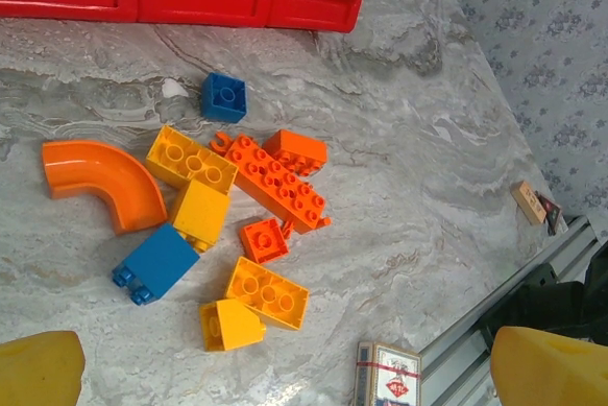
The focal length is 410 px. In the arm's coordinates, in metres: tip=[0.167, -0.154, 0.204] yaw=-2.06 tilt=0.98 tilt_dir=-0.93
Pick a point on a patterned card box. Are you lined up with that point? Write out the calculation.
Patterned card box: at (390, 396)
Spot straight below the gripper: (113, 365)
Offset right in the picture ≈ 0.214 m
Offset up in the picture ≈ -0.021 m
Picture right, in the arm's axes = (cos(yaw), sin(yaw)) = (cos(-2.06), sin(-2.06)) = (-0.470, -0.883)
Picture up, in the arm's axes = (-sin(yaw), cos(yaw)) = (0.883, -0.470)
Move = offset right * picture right + offset up * picture up = 0.214 * (-0.470, -0.883) + (-0.021) * (0.883, -0.470) = (-0.119, -0.179) m
New position = tip + move = (0.167, -0.154) + (-0.119, -0.179) = (0.048, -0.333) m
Length of the move = sqrt((-0.119)^2 + (-0.179)^2) = 0.215 m
Lined up (within 0.02 m)? 0.215 >= 0.02, so no
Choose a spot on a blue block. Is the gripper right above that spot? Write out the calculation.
Blue block: at (156, 264)
Spot straight below the gripper: (113, 365)
Offset right in the picture ≈ 0.012 m
Offset up in the picture ≈ 0.057 m
Picture right, in the arm's axes = (cos(yaw), sin(yaw)) = (cos(-2.06), sin(-2.06)) = (-0.470, -0.883)
Picture up, in the arm's axes = (-sin(yaw), cos(yaw)) = (0.883, -0.470)
Move = offset right * picture right + offset up * picture up = 0.012 * (-0.470, -0.883) + 0.057 * (0.883, -0.470) = (0.045, -0.037) m
New position = tip + move = (0.167, -0.154) + (0.045, -0.037) = (0.212, -0.191) m
Length of the move = sqrt(0.045^2 + (-0.037)^2) = 0.058 m
Lined up (within 0.02 m)? 0.058 >= 0.02, so no
